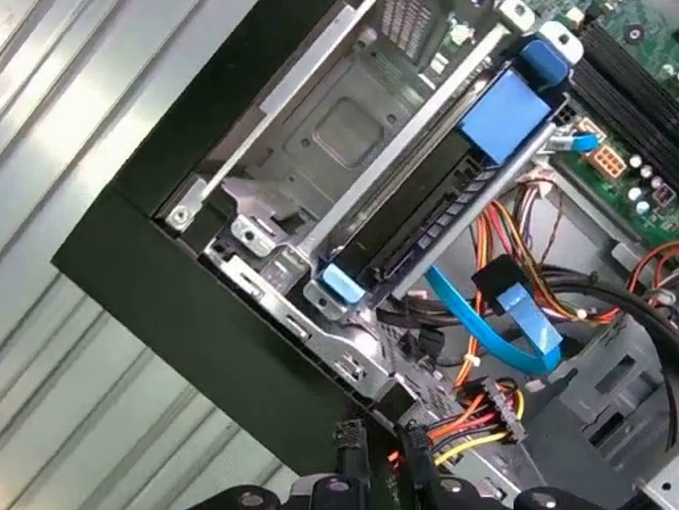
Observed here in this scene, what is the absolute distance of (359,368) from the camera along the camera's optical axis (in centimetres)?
18.7

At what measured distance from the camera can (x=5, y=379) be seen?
0.375 meters

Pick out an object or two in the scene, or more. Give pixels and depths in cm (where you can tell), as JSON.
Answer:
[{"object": "flat blue cable", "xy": [482, 334]}, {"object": "disk", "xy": [418, 203], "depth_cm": 19.4}]

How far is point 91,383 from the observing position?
37.3cm

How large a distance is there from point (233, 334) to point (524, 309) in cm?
9.6

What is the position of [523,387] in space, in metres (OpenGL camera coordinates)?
(0.125, -0.090, -0.355)

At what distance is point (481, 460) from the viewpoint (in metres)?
0.189

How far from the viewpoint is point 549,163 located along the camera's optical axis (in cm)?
33.5

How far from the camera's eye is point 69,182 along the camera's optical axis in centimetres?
35.5

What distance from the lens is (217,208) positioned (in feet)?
0.584

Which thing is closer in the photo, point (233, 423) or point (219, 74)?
point (219, 74)

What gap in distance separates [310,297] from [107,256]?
0.235ft

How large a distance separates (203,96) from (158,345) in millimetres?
86

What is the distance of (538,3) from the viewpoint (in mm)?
311

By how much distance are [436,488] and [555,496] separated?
0.024 m

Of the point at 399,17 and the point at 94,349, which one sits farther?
the point at 94,349

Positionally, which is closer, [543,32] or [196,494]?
[543,32]

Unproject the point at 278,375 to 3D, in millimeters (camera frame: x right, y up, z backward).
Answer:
(-21, -42, -183)
